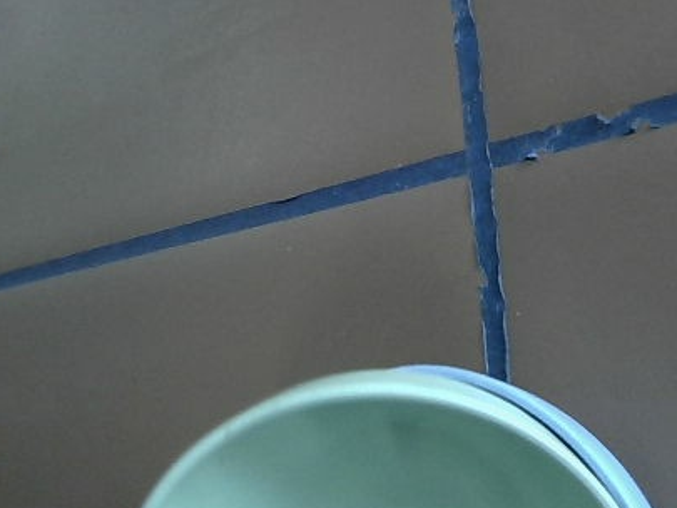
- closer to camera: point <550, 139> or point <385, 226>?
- Point <550, 139>
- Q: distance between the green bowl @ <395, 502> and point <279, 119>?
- 179 millimeters
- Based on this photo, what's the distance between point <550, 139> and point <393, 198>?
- 70 millimeters
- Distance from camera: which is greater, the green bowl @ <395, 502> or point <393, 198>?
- Point <393, 198>
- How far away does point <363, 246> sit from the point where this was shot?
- 315 millimeters
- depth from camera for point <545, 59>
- 272 millimeters
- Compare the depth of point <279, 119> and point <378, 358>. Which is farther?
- Point <279, 119>
